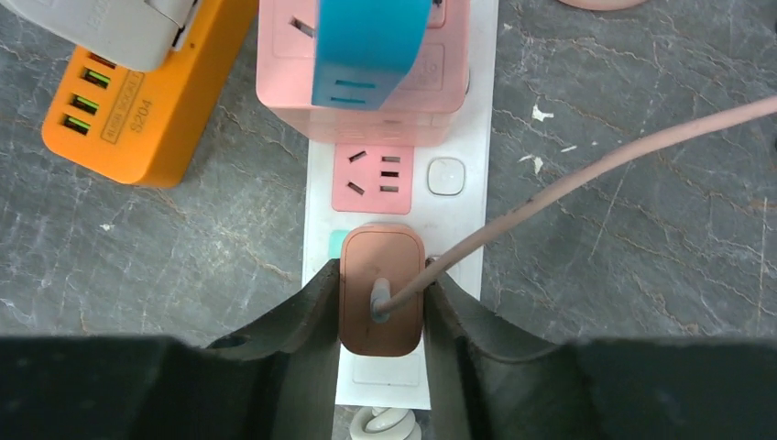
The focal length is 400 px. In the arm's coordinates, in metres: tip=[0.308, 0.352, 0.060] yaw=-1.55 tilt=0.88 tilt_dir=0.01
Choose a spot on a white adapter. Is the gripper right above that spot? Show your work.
White adapter: pixel (130, 31)
Going straight down, the gripper lands at: (382, 265)
Error right in the picture ≈ -0.095 m
Error up in the picture ≈ 0.089 m
Picture right, in the arm's axes = (cos(yaw), sin(yaw)) = (cos(-1.55), sin(-1.55)) = (0.021, -1.000)
Picture up, in the arm's axes = (-sin(yaw), cos(yaw)) = (1.000, 0.021)
Move = error right * picture right + error up * picture up = -0.095 * (0.021, -1.000) + 0.089 * (1.000, 0.021) = (0.087, 0.097) m
Target = tip + move = (0.308, 0.352) + (0.087, 0.097) = (0.395, 0.449) m
Distance to move = sqrt(0.087^2 + 0.097^2) = 0.130 m
Lined up (within 0.02 m)? 0.130 >= 0.02, so no
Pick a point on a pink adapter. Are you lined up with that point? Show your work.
Pink adapter: pixel (411, 123)
Going straight down, the gripper lands at: (382, 265)
Error right in the picture ≈ 0.009 m
Error up in the picture ≈ 0.047 m
Picture right, in the arm's axes = (cos(yaw), sin(yaw)) = (cos(-1.55), sin(-1.55)) = (0.021, -1.000)
Picture up, in the arm's axes = (-sin(yaw), cos(yaw)) = (1.000, 0.021)
Move = error right * picture right + error up * picture up = 0.009 * (0.021, -1.000) + 0.047 * (1.000, 0.021) = (0.047, -0.008) m
Target = tip + move = (0.308, 0.352) + (0.047, -0.008) = (0.355, 0.344) m
Distance to move = sqrt(0.047^2 + (-0.008)^2) = 0.048 m
Lined up (within 0.02 m)? 0.048 >= 0.02, so no
